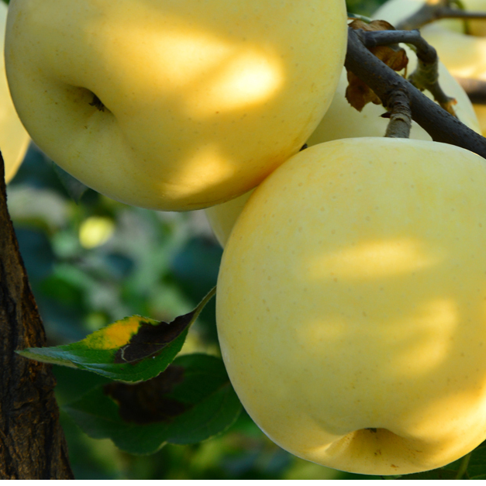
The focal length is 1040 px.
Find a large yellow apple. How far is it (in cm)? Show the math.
Pixel: (381, 302)
Opposite edges: (300, 456), (467, 151)
Size in pixels = √((467 - 300)² + (456 - 151)²) = 348 px
Physical size ≈ 8.6 cm
Distance = focal length · physical size / size in pixels = 1040 · 8.6 / 348 = 25.7 cm
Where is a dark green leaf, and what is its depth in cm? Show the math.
Pixel: (123, 348)
Opposite edges: (21, 354), (185, 336)
Size in pixels = √((185 - 21)² + (354 - 336)²) = 165 px
Physical size ≈ 4.5 cm
Distance = focal length · physical size / size in pixels = 1040 · 4.5 / 165 = 28.4 cm
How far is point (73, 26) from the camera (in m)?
0.253
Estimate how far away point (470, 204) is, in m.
0.262
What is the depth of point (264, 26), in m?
0.257
